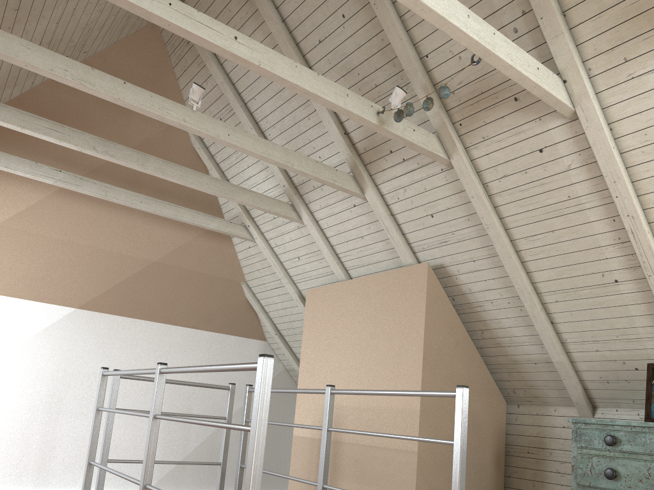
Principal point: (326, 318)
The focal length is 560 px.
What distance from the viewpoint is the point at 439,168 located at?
268cm

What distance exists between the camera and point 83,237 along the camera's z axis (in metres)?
3.79

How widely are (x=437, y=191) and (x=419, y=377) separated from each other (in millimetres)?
948

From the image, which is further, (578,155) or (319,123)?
(319,123)

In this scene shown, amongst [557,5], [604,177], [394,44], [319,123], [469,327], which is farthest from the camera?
[469,327]

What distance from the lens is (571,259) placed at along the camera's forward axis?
252 cm

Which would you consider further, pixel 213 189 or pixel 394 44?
pixel 213 189

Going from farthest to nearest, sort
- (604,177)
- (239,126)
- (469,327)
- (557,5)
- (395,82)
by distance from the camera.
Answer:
(239,126)
(469,327)
(395,82)
(604,177)
(557,5)

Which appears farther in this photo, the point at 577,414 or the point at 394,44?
the point at 577,414

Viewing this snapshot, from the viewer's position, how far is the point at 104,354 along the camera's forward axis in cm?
411

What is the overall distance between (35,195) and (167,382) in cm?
158

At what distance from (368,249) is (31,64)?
6.30ft

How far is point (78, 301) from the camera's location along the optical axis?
400cm

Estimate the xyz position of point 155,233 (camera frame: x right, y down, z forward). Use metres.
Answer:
(-1.22, -0.60, 3.99)

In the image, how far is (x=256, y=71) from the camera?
6.63ft

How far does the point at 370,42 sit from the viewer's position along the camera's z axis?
2507 mm

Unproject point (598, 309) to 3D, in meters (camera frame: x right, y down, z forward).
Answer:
(1.25, -0.04, 2.59)

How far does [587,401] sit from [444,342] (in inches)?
31.6

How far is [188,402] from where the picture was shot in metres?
4.46

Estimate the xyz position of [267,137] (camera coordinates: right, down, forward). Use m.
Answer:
(-0.35, -1.07, 3.32)

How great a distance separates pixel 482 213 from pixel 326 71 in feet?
3.40

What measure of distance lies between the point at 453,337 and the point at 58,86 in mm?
2696

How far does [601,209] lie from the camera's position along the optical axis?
230 centimetres
